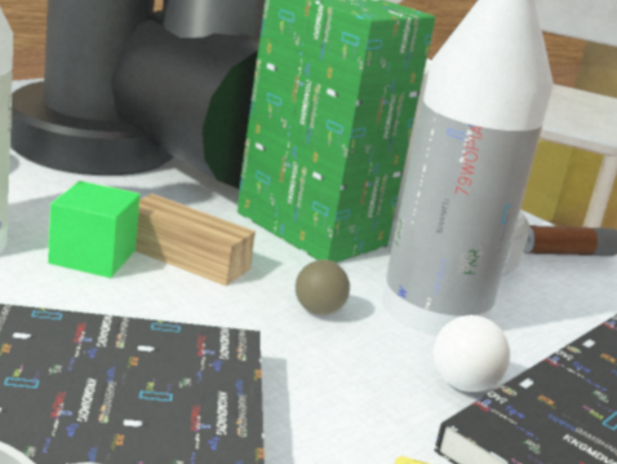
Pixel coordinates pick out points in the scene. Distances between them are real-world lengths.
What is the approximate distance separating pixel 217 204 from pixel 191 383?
260 mm

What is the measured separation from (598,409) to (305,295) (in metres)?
0.168

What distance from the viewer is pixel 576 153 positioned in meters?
2.735

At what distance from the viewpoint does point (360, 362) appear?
520 mm

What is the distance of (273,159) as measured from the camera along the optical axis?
0.636 m

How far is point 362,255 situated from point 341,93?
0.120m

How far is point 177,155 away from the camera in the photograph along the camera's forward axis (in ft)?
2.239

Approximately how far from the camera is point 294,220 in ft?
2.075

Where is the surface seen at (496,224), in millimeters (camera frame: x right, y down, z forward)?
(105, -4, 534)

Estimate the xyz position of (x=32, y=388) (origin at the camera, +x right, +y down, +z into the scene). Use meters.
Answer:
(-0.122, 0.069, 0.417)

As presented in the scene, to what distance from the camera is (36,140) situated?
0.686 m

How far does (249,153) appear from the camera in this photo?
0.652 m

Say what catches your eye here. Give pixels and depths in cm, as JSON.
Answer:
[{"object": "battery", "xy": [572, 241], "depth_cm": 68.5}, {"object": "ball", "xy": [471, 353], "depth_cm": 48.9}, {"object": "box", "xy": [332, 116], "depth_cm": 59.0}]

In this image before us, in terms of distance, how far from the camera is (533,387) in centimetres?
49.1
